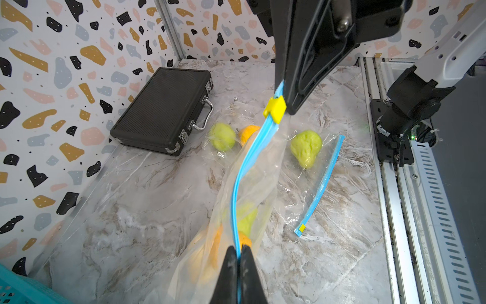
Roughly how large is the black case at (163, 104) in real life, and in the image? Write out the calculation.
Real span ≈ 28.9 cm
Edges: (143, 148), (180, 69)
Span in the image = √((180 - 143)² + (148 - 69)²) = 87 px
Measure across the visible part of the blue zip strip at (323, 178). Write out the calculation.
Real span ≈ 26.6 cm
Edges: (297, 235), (344, 136)
Span in the image = √((344 - 297)² + (235 - 136)²) = 110 px
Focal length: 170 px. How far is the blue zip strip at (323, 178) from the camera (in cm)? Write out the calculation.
Distance from the camera = focal length · real span / span in the image = 170 · 26.6 / 110 = 41.1 cm
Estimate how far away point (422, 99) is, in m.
0.334
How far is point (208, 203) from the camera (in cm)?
41.1
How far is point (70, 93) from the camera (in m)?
0.426
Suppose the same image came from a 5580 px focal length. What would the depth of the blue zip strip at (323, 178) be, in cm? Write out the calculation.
Distance from the camera = focal length · real span / span in the image = 5580 · 26.6 / 110 = 1349.3 cm
